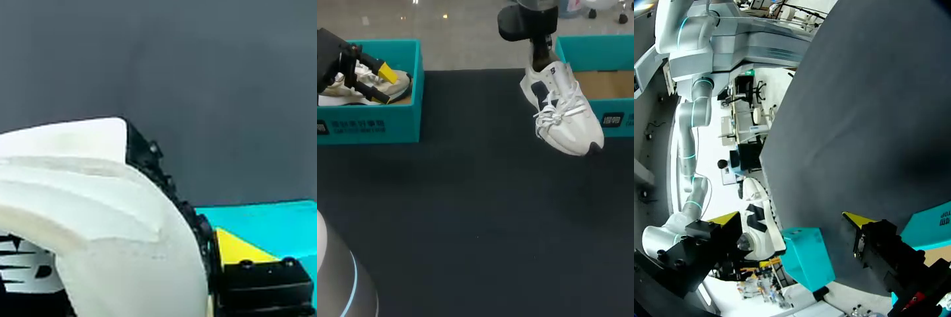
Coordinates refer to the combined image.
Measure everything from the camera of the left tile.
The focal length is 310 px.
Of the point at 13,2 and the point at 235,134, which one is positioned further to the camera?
the point at 235,134

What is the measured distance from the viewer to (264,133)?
0.397 m

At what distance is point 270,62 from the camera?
37.1cm

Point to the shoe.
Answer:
(27,239)

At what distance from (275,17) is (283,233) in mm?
276

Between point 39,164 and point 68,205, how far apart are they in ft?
0.076

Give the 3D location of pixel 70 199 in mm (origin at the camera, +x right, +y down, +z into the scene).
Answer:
(-23, 11, 78)

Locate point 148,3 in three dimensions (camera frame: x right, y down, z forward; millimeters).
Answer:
(-15, -177, 325)

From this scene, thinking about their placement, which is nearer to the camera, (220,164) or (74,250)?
(74,250)

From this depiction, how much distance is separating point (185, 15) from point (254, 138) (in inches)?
7.16

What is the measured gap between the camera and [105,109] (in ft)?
1.156

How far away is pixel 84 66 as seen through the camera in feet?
1.097

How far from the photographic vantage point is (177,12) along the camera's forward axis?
33.4 cm

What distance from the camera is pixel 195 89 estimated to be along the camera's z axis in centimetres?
36.3

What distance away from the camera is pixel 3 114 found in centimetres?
33.2

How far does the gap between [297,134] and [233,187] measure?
119 millimetres

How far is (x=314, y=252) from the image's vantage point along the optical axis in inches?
11.62

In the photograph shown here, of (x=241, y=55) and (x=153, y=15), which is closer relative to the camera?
(x=153, y=15)
